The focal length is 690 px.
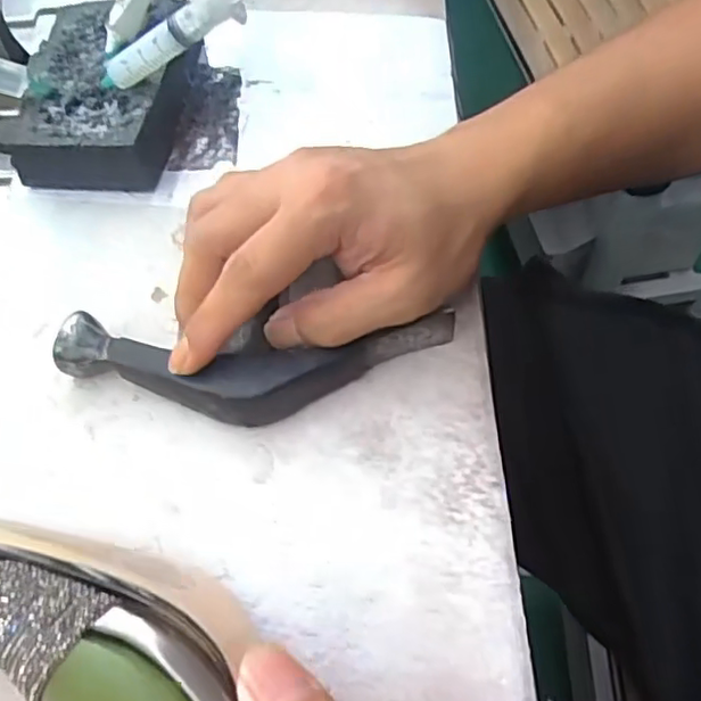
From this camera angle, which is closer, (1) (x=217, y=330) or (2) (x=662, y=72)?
(1) (x=217, y=330)

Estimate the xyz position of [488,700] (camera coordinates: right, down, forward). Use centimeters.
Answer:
(4.7, 12.0, 24.7)

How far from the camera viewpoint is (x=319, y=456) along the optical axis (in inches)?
11.41

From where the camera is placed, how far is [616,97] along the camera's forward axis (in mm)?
309

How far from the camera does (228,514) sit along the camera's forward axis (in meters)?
0.279

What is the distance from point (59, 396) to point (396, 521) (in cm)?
16.1

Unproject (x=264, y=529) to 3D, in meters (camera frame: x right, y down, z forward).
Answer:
(-0.035, 0.071, 0.277)

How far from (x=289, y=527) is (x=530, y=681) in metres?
0.101

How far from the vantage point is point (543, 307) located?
48.8 centimetres

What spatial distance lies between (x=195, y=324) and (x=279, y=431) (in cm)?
6.0

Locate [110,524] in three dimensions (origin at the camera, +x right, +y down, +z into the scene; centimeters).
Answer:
(-9.7, 7.0, 27.7)

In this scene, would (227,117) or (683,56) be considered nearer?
(683,56)

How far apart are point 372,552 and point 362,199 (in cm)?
13.6

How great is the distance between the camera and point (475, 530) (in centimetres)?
27.4

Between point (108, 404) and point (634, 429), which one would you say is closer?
point (108, 404)

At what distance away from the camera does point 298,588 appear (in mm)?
266

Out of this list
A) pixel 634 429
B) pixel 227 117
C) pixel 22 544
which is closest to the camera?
pixel 22 544

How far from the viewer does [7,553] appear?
7.34 inches

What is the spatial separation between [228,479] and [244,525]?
20 millimetres

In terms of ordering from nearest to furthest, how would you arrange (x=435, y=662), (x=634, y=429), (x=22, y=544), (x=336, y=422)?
1. (x=22, y=544)
2. (x=435, y=662)
3. (x=336, y=422)
4. (x=634, y=429)

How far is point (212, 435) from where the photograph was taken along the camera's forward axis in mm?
294

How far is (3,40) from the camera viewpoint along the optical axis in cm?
49.4

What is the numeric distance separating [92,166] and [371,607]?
253mm
